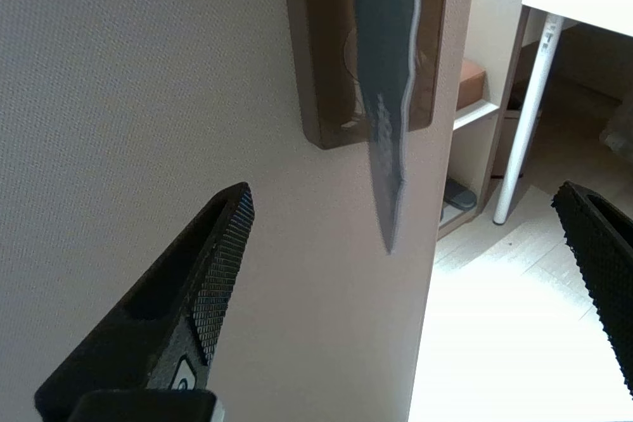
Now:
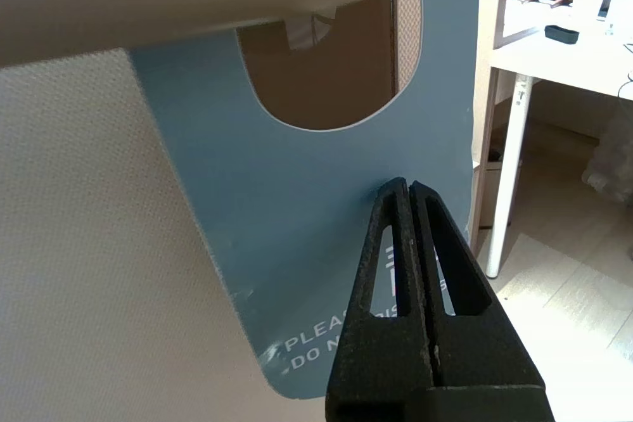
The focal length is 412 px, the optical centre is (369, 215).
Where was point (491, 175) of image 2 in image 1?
[509, 123]
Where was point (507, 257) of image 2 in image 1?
[515, 206]
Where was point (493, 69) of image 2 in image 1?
[524, 7]
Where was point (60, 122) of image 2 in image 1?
out of view
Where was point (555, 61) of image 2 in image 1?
[589, 3]
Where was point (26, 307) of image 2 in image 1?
[142, 83]
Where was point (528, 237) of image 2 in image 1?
[538, 189]
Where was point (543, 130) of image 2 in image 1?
[567, 87]
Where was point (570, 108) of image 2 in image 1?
[597, 67]
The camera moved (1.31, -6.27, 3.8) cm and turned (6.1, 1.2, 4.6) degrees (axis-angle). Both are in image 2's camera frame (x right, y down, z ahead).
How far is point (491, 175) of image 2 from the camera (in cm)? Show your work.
Match in image 1: (509, 123)
Lens distortion: small
With the camera's turn undone = (509, 123) rotated by (-6.1, -1.2, -4.6) degrees = (491, 158)
Parallax in y = 158 − 175 = -17 px
Pixels from centre = 158 − 215 = -57 px
Depth = (focal length × move down − pixels from centre × move ahead) / parallax = (412 × (-6.27) − (-57) × 3.8) / (-17) = (-2583.24 − (-216.6)) / (-17) = -2366.64 / (-17) = 139.2 cm
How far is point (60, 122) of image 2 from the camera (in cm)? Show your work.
Match in image 1: out of view, so can't triangulate
Depth by eye ≈ 11.8 cm
